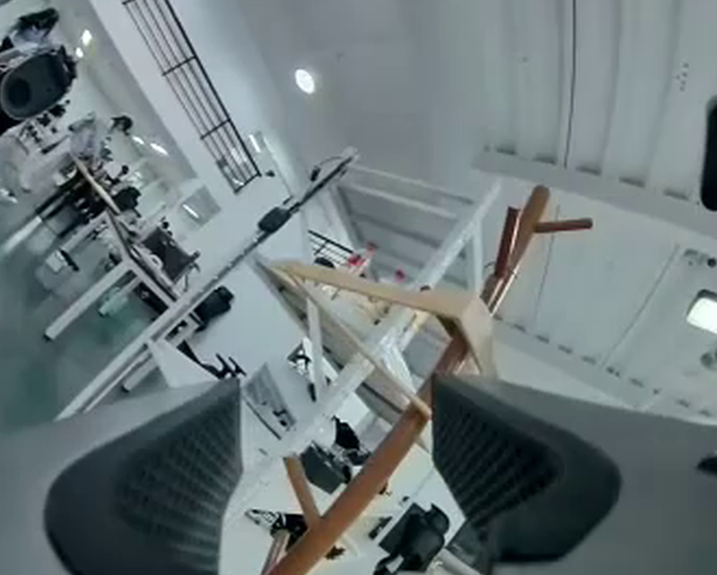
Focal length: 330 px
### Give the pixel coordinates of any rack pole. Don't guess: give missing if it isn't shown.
351,502

